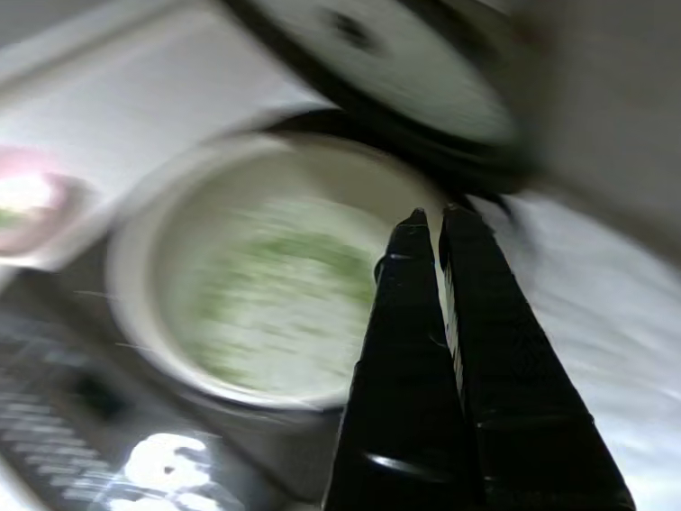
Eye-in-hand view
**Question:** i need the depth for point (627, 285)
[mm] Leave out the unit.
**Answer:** 561

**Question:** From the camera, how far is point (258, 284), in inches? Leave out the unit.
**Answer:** 20.8

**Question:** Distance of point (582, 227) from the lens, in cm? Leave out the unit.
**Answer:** 60.4

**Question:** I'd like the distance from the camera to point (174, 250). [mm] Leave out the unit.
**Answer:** 477

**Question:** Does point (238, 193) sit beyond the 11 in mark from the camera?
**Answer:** Yep

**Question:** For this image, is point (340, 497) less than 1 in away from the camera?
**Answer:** Nope

